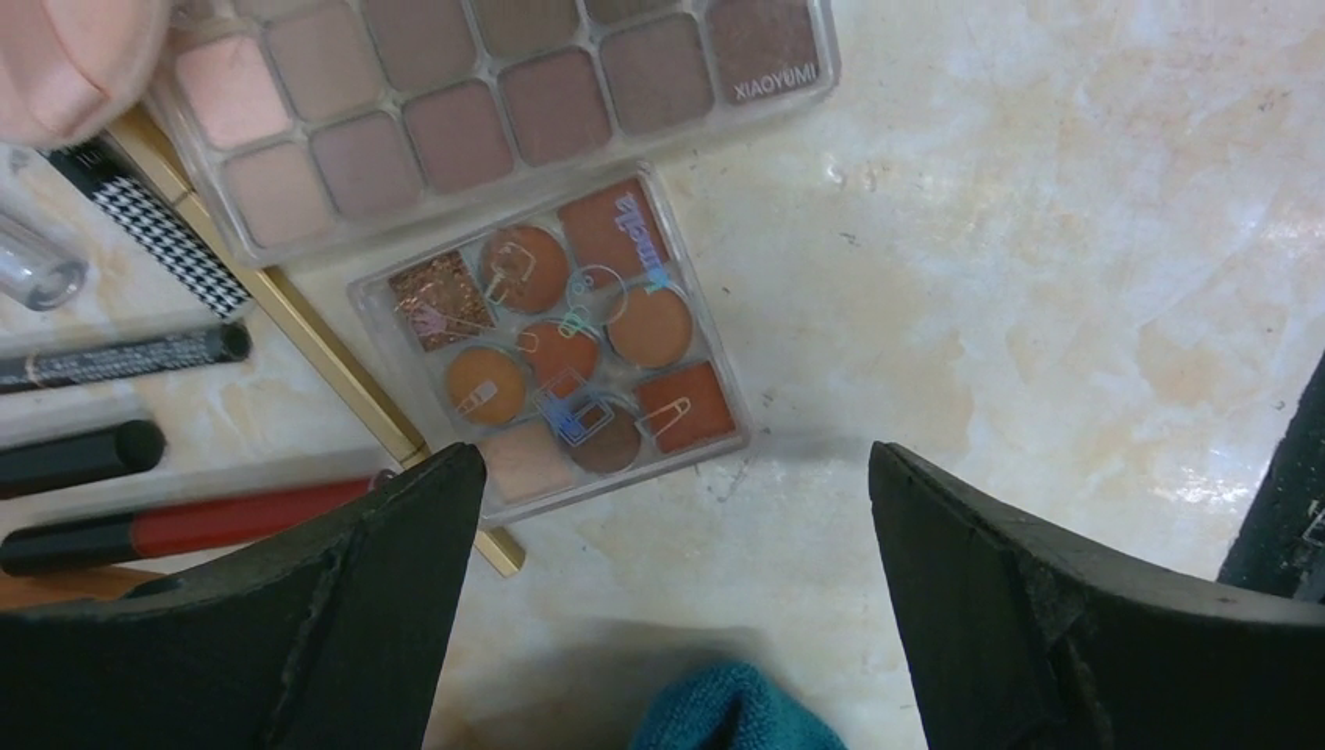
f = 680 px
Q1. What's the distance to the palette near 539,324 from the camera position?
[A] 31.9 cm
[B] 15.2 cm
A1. [B]

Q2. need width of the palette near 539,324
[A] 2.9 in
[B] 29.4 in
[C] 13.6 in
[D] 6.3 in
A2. [A]

